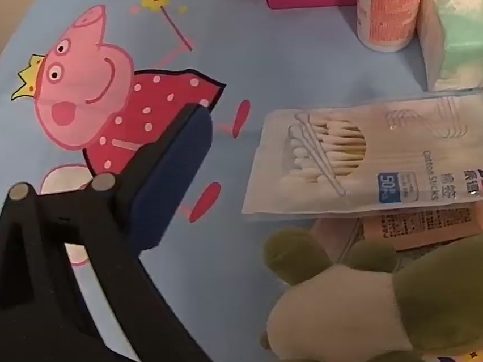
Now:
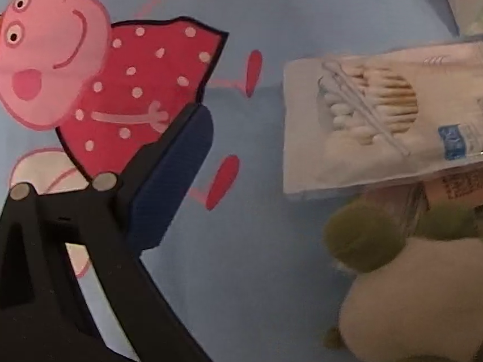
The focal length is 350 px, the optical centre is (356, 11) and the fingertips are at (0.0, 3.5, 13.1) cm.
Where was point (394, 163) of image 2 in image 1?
[330, 200]
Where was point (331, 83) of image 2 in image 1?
[297, 130]
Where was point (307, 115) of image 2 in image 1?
[273, 156]
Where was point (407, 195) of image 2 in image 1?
[352, 230]
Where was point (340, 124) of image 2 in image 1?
[298, 164]
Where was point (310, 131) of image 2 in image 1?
[273, 168]
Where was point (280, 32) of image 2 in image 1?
[268, 85]
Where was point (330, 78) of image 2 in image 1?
[297, 126]
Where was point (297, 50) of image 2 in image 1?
[280, 101]
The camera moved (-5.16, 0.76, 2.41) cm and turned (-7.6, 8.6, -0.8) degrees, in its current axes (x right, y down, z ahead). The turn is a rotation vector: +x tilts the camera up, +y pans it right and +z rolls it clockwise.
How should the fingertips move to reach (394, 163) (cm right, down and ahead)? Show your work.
Same point in image 1: (330, 200)
Lens distortion: large, but it has little effect on this depth
Without the rotation = (330, 200) rotated by (7.6, -8.6, 0.8) degrees = (277, 146)
Shift in x = 277 - 394 = -117 px
Pixels from centre = 277 - 356 = -79 px
Depth = (focal length * move right - pixels from centre * move ahead) / shift = (350 * (-5.16) - (-79) * 2.41) / (-117) = (-1806 - (-190.39)) / (-117) = -1615.61 / (-117) = 13.8 cm
Right of the camera: about 1.6 cm
Down from the camera: about 6.4 cm
From the fingertips = (right, down, depth) - fingertips = (1.6, 6.4, 13.8) - (0.0, 3.5, 13.1) = (1.6, 2.9, 0.7) cm
Would closing now pinch that exact spot? no
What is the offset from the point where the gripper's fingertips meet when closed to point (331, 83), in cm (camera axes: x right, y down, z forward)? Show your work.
Same point in image 1: (297, 130)
Lens distortion: small
Without the rotation = (297, 130) rotated by (7.6, -8.6, 0.8) degrees = (243, 82)
Shift in x = 243 - 331 = -88 px
Pixels from centre = 243 - 356 = -113 px
Depth = (focal length * move right - pixels from centre * move ahead) / shift = (350 * (-5.16) - (-113) * 2.41) / (-88) = (-1806 - (-272.33)) / (-88) = -1533.67 / (-88) = 17.4 cm
Right of the camera = (x - centre x) * depth / focal length = (331 - 356) * 17.4 / 350 = -1.2 cm
Down from the camera = (y - centre y) * depth / focal length = (83 - 11) * 17.4 / 350 = 3.6 cm
From the fingertips = (right, down, depth) - fingertips = (-1.2, 3.6, 17.4) - (0.0, 3.5, 13.1) = (-1.2, 0.1, 4.3) cm
Would closing now pinch that exact spot? no
